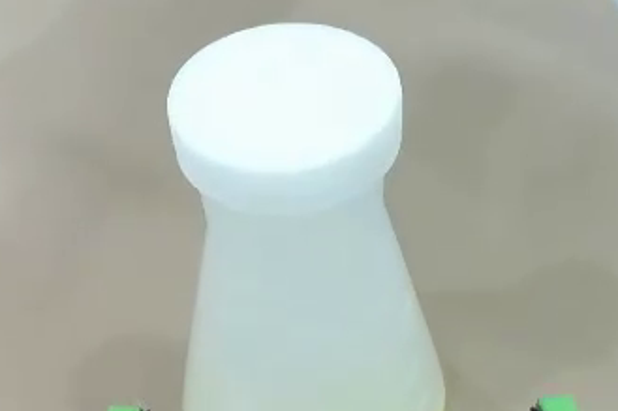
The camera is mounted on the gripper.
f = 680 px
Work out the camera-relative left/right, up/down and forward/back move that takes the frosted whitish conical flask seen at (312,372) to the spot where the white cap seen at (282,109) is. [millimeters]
left: 4, up: 63 and back: 42
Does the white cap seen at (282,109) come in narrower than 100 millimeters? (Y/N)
Y.
